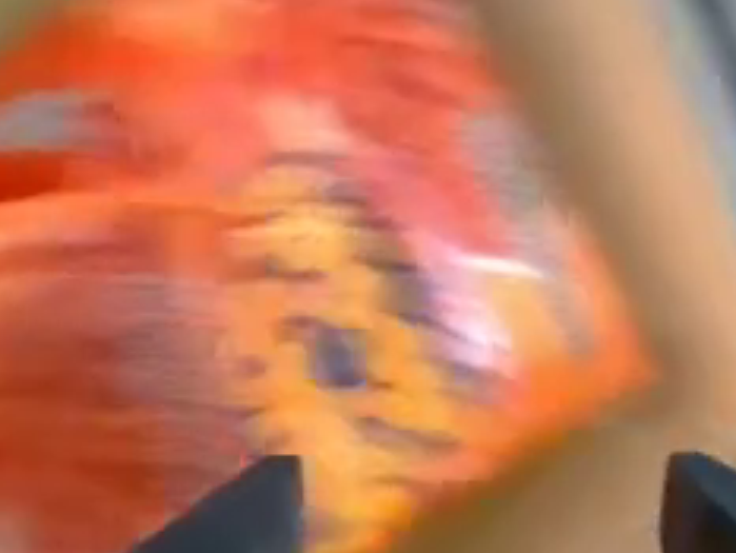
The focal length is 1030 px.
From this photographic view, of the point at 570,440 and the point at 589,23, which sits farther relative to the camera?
the point at 570,440

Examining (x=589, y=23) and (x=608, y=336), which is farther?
(x=608, y=336)

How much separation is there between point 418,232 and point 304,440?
0.161ft

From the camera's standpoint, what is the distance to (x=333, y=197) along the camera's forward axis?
19.9 cm

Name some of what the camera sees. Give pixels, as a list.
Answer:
- orange packet [187,311]

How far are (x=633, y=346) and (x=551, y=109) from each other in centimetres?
6.6

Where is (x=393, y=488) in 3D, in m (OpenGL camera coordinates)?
(0.005, -0.045, -0.216)

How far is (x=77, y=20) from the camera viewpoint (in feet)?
0.580

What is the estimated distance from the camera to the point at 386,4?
8.12 inches

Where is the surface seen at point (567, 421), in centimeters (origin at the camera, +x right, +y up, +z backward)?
(4.9, -3.6, -25.3)

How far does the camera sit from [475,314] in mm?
225

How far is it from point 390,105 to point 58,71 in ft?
0.211

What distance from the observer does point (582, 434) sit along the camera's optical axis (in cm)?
25.7

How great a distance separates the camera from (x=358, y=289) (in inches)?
7.99

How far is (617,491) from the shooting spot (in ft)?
0.821

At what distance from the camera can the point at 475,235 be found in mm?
224

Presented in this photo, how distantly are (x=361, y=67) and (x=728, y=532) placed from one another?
133 mm
